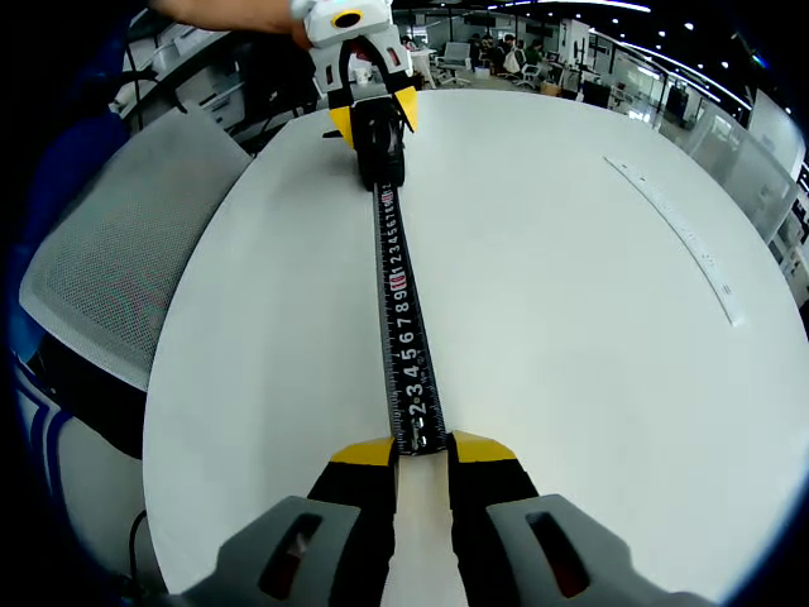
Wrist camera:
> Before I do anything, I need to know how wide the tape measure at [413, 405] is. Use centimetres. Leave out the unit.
2.4
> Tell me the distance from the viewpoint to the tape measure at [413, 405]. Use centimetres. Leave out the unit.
11.9
